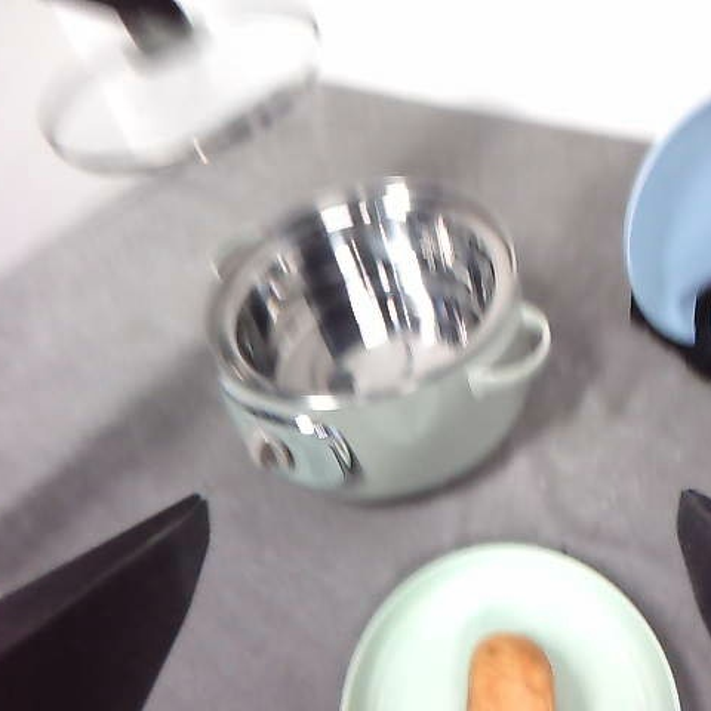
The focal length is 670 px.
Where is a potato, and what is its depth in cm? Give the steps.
Position in the image: (511, 676)
Endpoints: (470, 671), (553, 671)
Size in pixels = 553 − 470 = 83 px
Physical size ≈ 4.8 cm
Distance = focal length × physical size ÷ size in pixels = 670 × 4.8 ÷ 83 = 38.7 cm
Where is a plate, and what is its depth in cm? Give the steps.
Position in the image: (408, 636)
Endpoints: (366, 627), (649, 627)
Size in pixels = 649 − 366 = 283 px
Physical size ≈ 18.1 cm
Distance = focal length × physical size ÷ size in pixels = 670 × 18.1 ÷ 283 = 42.9 cm
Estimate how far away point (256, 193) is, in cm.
87.6
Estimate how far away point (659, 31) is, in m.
0.74
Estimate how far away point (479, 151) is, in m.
0.86
